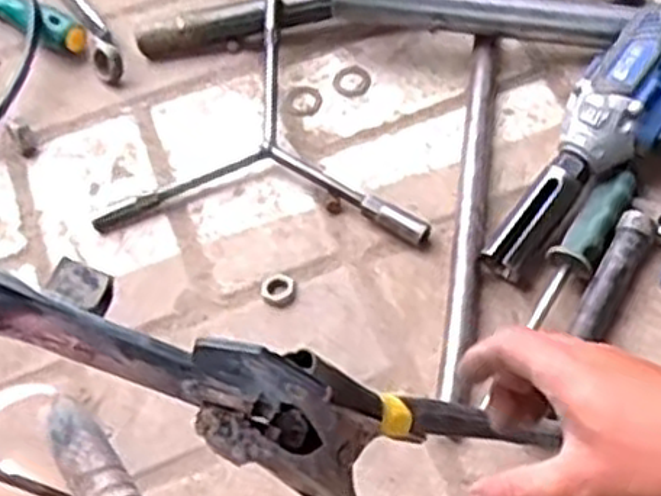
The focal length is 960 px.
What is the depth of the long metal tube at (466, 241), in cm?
66.2
